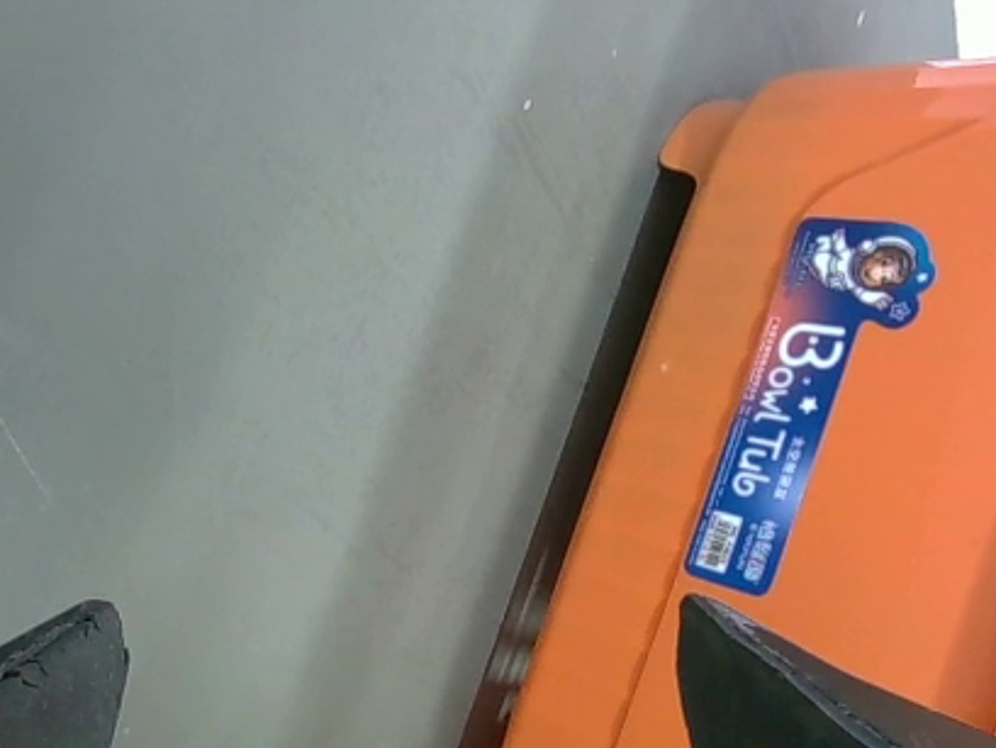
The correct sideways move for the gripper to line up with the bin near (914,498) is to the right.
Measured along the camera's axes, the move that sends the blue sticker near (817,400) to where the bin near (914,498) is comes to 1.7 centimetres to the right, 2.9 centimetres down and 2.3 centimetres back.
